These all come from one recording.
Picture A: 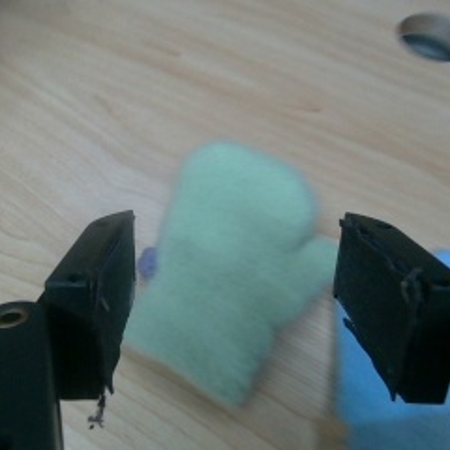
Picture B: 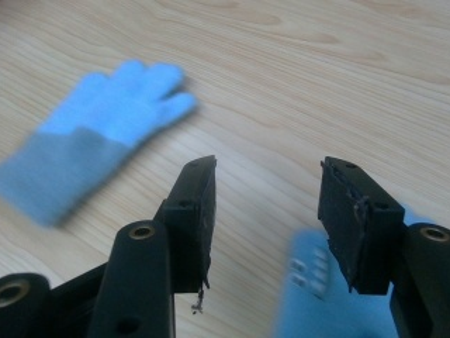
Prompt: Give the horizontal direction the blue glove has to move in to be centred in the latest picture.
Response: right

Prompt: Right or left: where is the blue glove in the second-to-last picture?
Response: right

